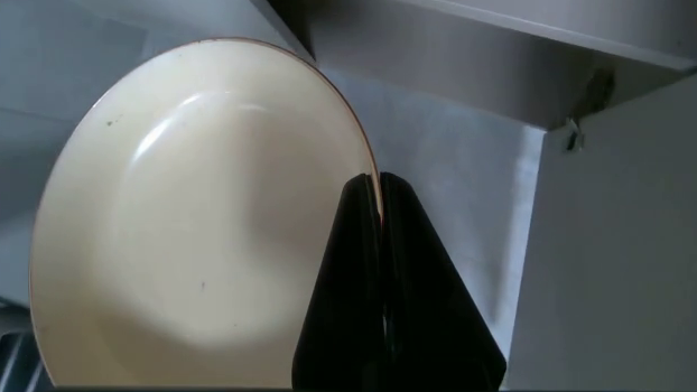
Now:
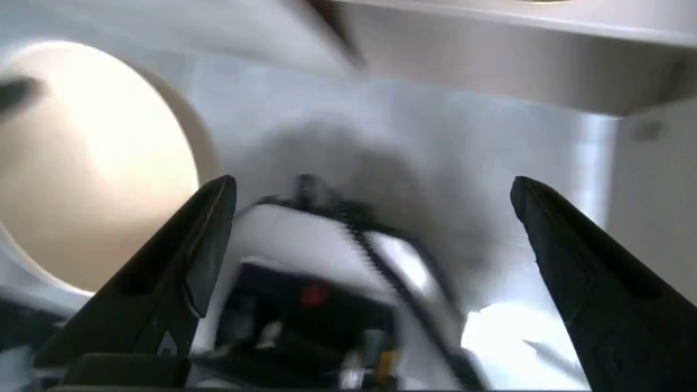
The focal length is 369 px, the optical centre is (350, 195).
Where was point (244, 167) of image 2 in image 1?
hidden
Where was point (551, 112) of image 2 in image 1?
[498, 126]
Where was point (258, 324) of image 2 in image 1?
hidden
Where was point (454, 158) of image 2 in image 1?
[403, 162]
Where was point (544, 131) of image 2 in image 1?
[489, 144]
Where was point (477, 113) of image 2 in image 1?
[428, 120]
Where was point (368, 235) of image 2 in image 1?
hidden
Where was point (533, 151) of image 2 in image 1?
[478, 162]
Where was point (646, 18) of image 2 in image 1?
[559, 19]
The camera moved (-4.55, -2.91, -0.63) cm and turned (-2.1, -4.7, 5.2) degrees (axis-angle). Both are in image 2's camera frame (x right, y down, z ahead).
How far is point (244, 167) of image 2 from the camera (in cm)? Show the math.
Match in image 1: hidden, so can't triangulate
Estimated depth ~ 81.4 cm
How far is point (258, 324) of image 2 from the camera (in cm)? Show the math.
Match in image 1: hidden, so can't triangulate
Estimated depth ~ 57.4 cm
